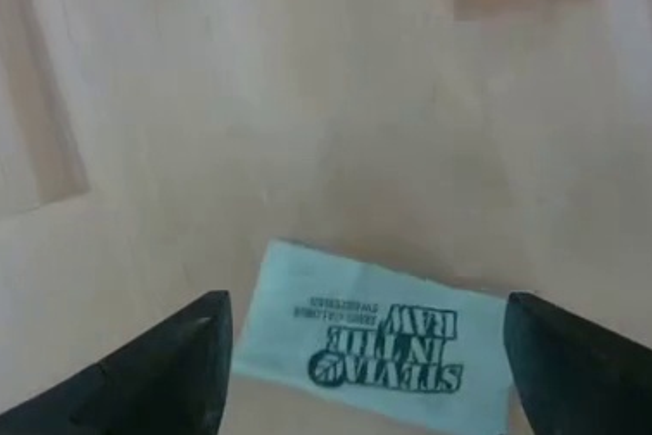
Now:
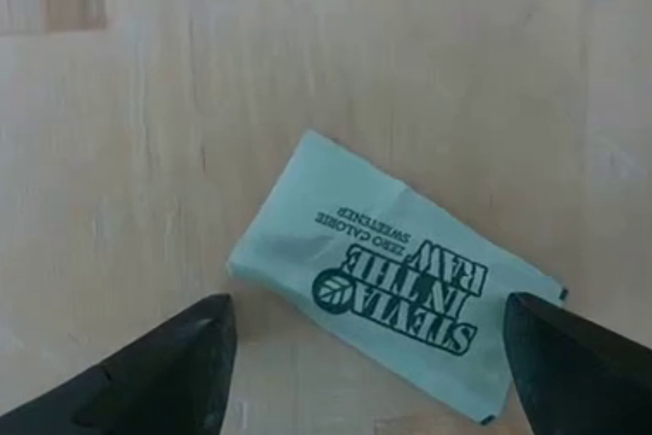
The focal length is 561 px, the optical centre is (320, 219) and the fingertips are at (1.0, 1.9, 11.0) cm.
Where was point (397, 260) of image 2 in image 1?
[373, 328]
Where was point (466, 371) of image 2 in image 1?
[463, 404]
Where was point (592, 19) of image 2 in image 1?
[485, 90]
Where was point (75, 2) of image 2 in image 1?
[62, 176]
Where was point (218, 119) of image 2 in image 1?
[195, 247]
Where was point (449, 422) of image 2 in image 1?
out of view
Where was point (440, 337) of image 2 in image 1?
[431, 383]
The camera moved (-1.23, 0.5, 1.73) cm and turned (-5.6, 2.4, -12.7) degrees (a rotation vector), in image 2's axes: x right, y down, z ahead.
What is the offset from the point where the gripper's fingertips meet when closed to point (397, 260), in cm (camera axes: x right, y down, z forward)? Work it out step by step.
In image 1: (373, 328)
Lens distortion: small
Corrected for the turn = (373, 328) rotated by (5.6, -2.4, 12.7) degrees = (330, 278)
Parallax in x = 330 − 397 = -67 px
Pixels from centre = 330 − 320 = 10 px
Depth = (focal length × move right − pixels from centre × move ahead) ÷ parallax = (561 × (-1.23) − 10 × 1.73) ÷ (-67) = (-690.03 − 17.3) ÷ (-67) = -707.33 ÷ (-67) = 10.6 cm
Right of the camera = (x − centre x) × depth ÷ focal length = (397 − 320) × 10.6 ÷ 561 = 1.5 cm
Down from the camera = (y − centre y) × depth ÷ focal length = (260 − 219) × 10.6 ÷ 561 = 0.8 cm
Offset = (right, down, depth) − fingertips = (1.5, 0.8, 10.6) − (1.0, 1.9, 11.0) = (0.5, -1.1, -0.4) cm
Between the fingers? maybe
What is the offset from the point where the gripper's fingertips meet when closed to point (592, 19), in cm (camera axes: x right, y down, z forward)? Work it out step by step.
In image 1: (485, 90)
Lens distortion: small
Corrected for the turn = (485, 90) rotated by (5.6, -2.4, 12.7) degrees = (494, 71)
Parallax in x = 494 − 592 = -98 px
Pixels from centre = 494 − 320 = 174 px
Depth = (focal length × move right − pixels from centre × move ahead) ÷ parallax = (561 × (-1.23) − 174 × 1.73) ÷ (-98) = (-690.03 − 301.02) ÷ (-98) = -991.05 ÷ (-98) = 10.1 cm
Right of the camera = (x − centre x) × depth ÷ focal length = (592 − 320) × 10.1 ÷ 561 = 4.9 cm
Down from the camera = (y − centre y) × depth ÷ focal length = (19 − 219) × 10.1 ÷ 561 = -3.6 cm
Offset = (right, down, depth) − fingertips = (4.9, -3.6, 10.1) − (1.0, 1.9, 11.0) = (3.9, -5.5, -0.9) cm
Between the fingers? no
